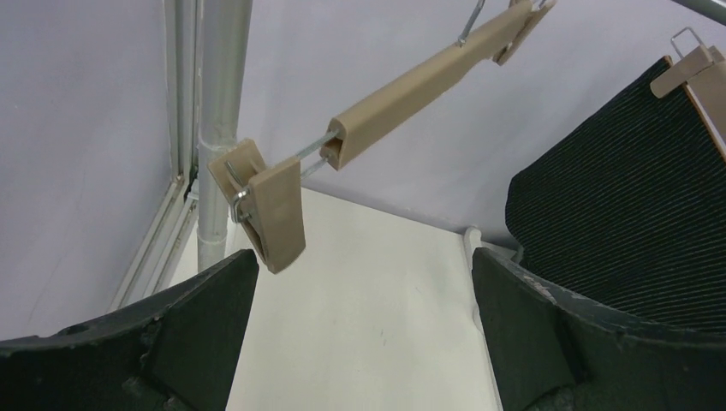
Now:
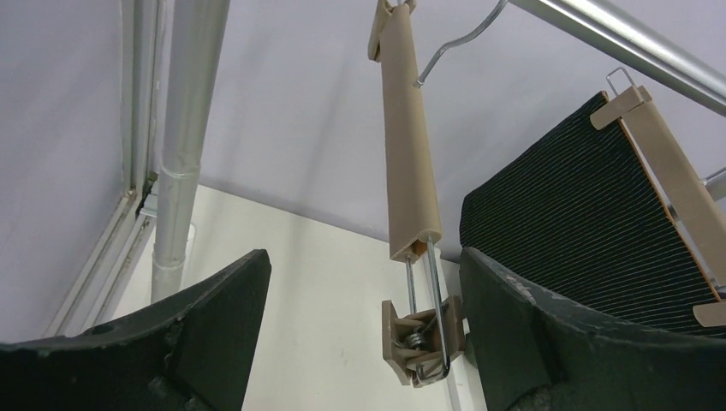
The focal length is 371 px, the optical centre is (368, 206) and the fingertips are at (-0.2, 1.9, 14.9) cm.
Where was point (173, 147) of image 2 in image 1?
[210, 120]
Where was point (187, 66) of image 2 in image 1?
[218, 34]
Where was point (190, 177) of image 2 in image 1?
[227, 150]
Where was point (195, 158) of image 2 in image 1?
[231, 131]
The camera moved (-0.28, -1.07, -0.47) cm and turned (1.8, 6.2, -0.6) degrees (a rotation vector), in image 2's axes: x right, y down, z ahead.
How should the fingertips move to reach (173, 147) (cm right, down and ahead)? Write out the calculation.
In image 1: (210, 120)
Lens distortion: small
Without the rotation = (210, 120) rotated by (-1.8, -6.2, 0.6) degrees = (162, 126)
Disparity in y = 126 - 147 = -21 px
Pixels from centre = 126 - 206 = -80 px
Depth = (focal length × move down - pixels from centre × move ahead) / disparity = (371 × (-1.07) - (-80) × (-0.47)) / (-21) = (-396.97 - 37.6) / (-21) = -434.57 / (-21) = 20.7 cm
Right of the camera = (x - centre x) × depth / focal length = (173 - 368) × 20.7 / 371 = -10.9 cm
Down from the camera = (y - centre y) × depth / focal length = (147 - 206) × 20.7 / 371 = -3.3 cm
From the fingertips = (right, down, depth) - fingertips = (-10.9, -3.3, 20.7) - (-0.2, 1.9, 14.9) = (-10.7, -5.2, 5.8) cm
Would closing now pinch that exact spot? no
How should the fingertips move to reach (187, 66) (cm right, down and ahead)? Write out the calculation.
In image 1: (218, 34)
Lens distortion: small
Without the rotation = (218, 34) rotated by (-1.8, -6.2, 0.6) degrees = (173, 38)
Disparity in y = 38 - 66 = -28 px
Pixels from centre = 38 - 206 = -168 px
Depth = (focal length × move down - pixels from centre × move ahead) / disparity = (371 × (-1.07) - (-168) × (-0.47)) / (-28) = (-396.97 - 78.96) / (-28) = -475.93 / (-28) = 17.0 cm
Right of the camera = (x - centre x) × depth / focal length = (187 - 368) × 17.0 / 371 = -8.3 cm
Down from the camera = (y - centre y) × depth / focal length = (66 - 206) × 17.0 / 371 = -6.4 cm
From the fingertips = (right, down, depth) - fingertips = (-8.3, -6.4, 17.0) - (-0.2, 1.9, 14.9) = (-8.1, -8.3, 2.1) cm
Would closing now pinch that exact spot? no
